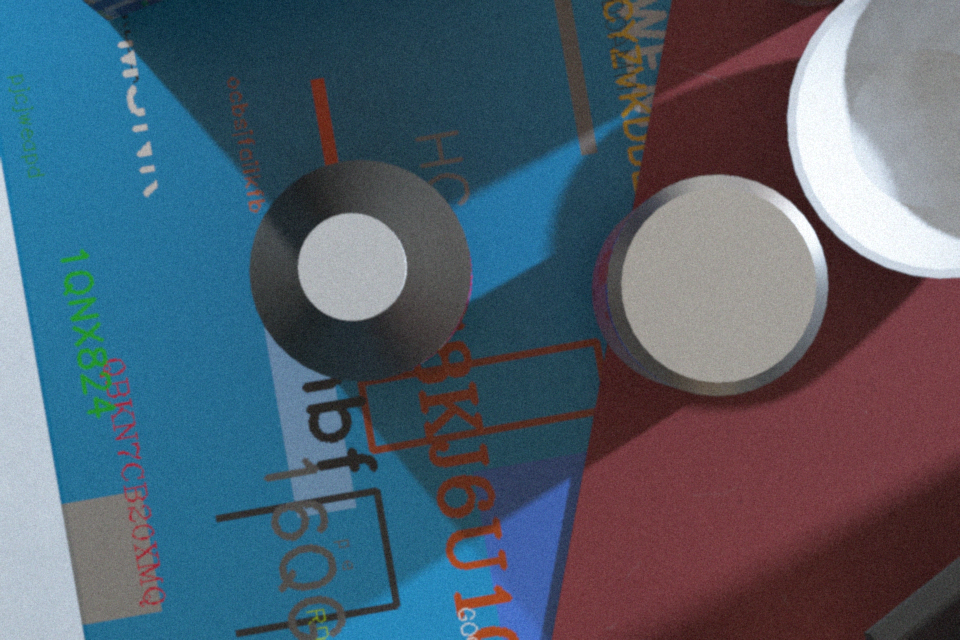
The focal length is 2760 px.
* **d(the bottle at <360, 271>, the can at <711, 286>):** 11.4 cm.
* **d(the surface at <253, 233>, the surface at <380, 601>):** 13.3 cm.
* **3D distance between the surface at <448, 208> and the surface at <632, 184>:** 13.8 cm.
